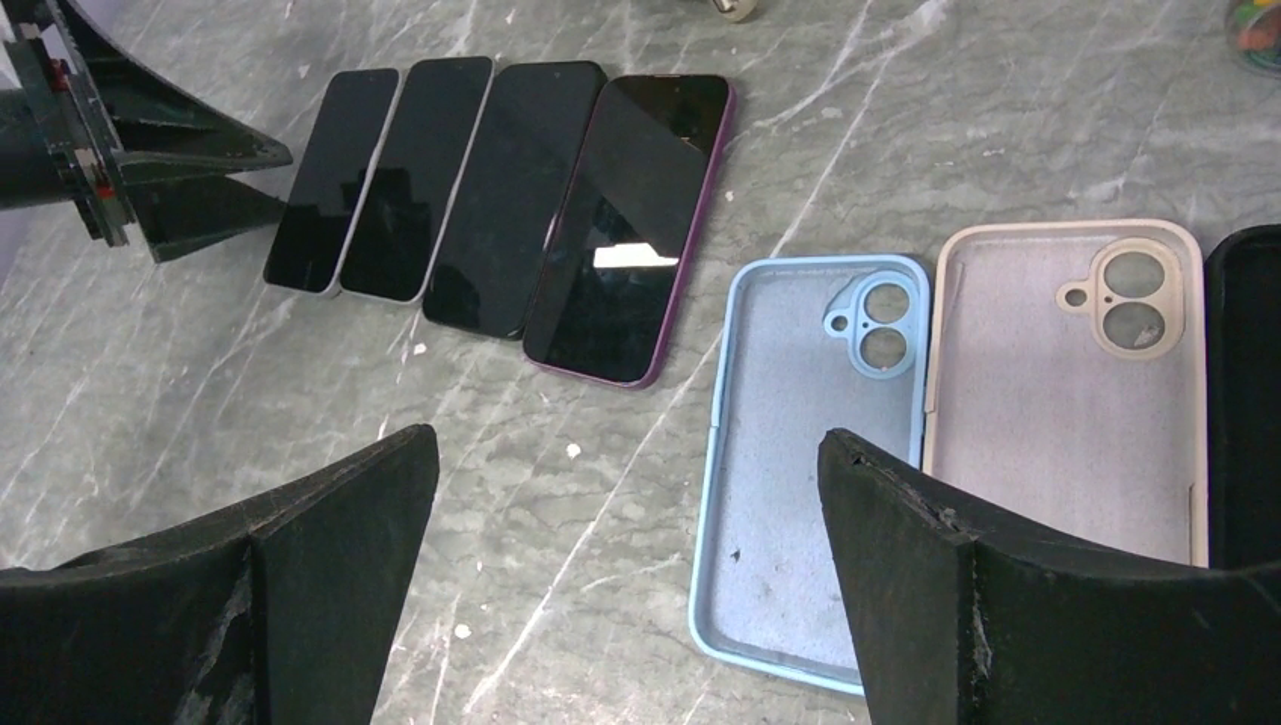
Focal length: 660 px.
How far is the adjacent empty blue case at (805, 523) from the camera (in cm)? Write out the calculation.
Physical span ≈ 15.4 cm
Edges: (787, 678), (837, 257)
Apparent span = √((837 - 787)² + (678 - 257)²) = 424 px
Depth = focal length · physical span / apparent span = 660 · 15.4 / 424 = 24.0 cm
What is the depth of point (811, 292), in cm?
26.0
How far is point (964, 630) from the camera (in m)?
0.080
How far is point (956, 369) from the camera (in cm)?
23.0
